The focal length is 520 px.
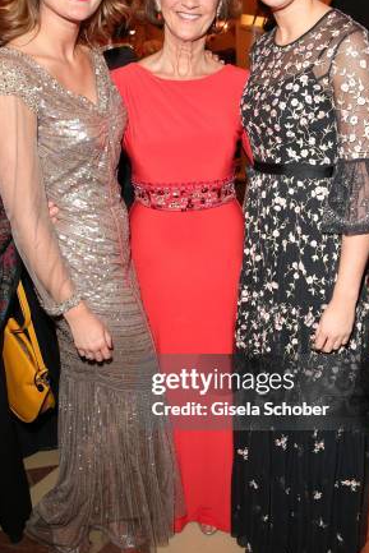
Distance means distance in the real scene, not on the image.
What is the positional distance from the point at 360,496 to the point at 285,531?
286 millimetres

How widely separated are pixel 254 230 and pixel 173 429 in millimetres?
887

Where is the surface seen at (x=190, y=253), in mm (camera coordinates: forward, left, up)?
(1837, -23, 82)

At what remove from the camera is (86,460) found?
1933 mm

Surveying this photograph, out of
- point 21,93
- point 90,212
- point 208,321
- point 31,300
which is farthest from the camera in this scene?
point 31,300

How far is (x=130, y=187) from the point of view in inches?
92.1

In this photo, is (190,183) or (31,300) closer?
(190,183)

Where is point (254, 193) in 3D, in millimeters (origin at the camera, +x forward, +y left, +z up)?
(1615, -220, 260)

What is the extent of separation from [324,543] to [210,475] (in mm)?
530

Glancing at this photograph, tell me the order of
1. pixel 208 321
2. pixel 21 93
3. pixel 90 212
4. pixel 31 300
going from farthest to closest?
1. pixel 31 300
2. pixel 208 321
3. pixel 90 212
4. pixel 21 93

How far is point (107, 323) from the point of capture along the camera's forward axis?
68.8 inches

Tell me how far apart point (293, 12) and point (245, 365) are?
3.63ft

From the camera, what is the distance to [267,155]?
1524 millimetres

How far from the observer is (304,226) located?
150 cm

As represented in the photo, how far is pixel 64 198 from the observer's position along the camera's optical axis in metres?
1.58

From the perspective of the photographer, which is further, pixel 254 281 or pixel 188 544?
pixel 188 544

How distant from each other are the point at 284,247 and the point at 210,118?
1.79 feet

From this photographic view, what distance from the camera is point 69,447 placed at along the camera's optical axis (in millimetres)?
1943

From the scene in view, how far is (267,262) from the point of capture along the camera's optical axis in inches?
63.9

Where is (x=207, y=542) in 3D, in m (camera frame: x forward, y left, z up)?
(2.11, -0.09, -1.06)

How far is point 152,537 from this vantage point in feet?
6.68

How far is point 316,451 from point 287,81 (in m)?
1.12

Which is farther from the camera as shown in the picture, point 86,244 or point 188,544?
point 188,544
